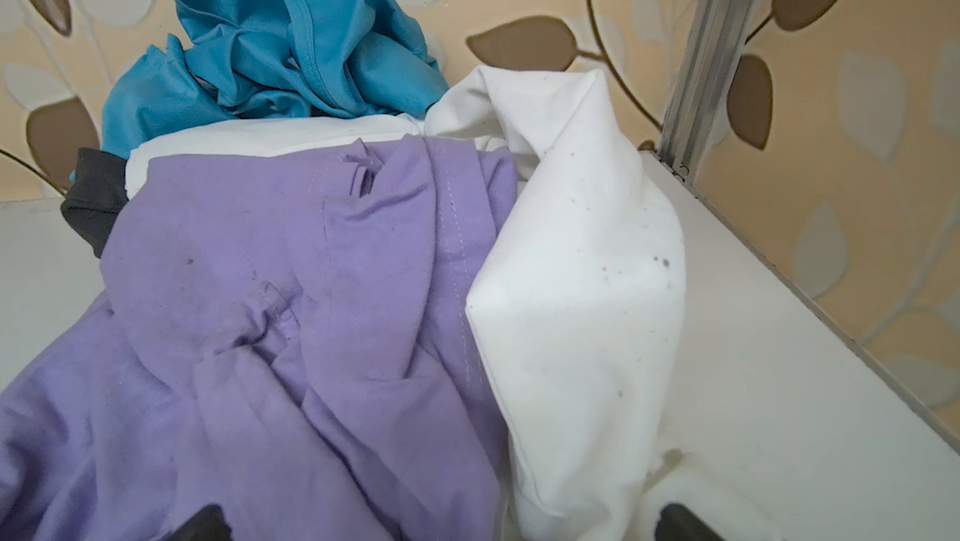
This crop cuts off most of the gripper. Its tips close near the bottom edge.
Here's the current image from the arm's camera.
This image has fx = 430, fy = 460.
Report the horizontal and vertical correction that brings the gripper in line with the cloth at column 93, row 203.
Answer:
left 210 millimeters, up 9 millimeters
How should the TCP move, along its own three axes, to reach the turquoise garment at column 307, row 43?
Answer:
left 84 millimeters, up 92 millimeters, forward 263 millimeters
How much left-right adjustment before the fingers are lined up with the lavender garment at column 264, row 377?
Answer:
left 61 millimeters
